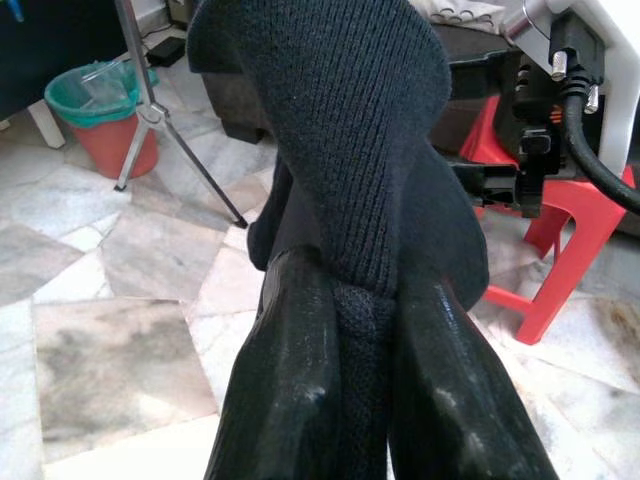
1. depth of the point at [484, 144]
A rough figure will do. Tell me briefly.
Approximately 0.79 m.
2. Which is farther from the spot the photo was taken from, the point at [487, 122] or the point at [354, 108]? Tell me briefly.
The point at [487, 122] is the farther one.
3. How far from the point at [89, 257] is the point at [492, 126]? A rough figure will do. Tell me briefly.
roughly 1.01 m
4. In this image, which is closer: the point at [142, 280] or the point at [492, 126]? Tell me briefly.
The point at [492, 126].
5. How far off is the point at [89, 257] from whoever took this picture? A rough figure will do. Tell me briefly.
About 1.05 m.
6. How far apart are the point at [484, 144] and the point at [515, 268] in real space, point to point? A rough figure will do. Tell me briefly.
Somewhere around 0.47 m.
